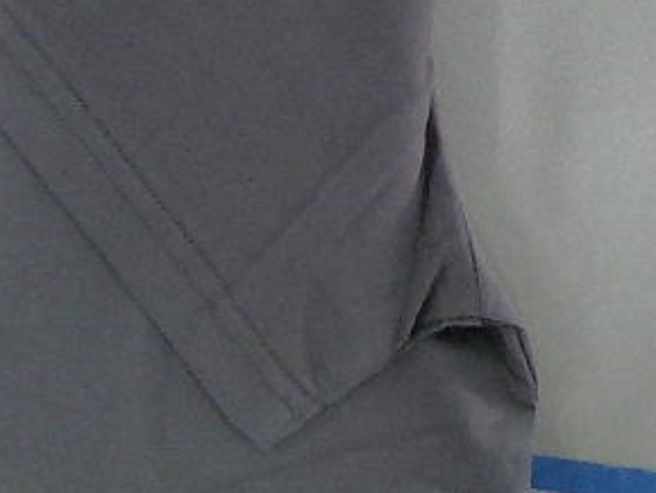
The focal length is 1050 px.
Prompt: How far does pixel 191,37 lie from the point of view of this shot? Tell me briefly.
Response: The distance from the camera to pixel 191,37 is 10.9 inches.

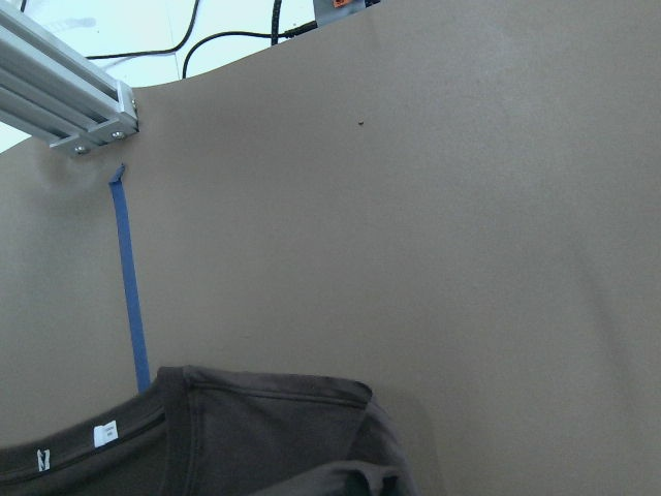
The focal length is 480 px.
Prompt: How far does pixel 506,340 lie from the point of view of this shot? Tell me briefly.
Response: The distance from the camera to pixel 506,340 is 10.7 inches.

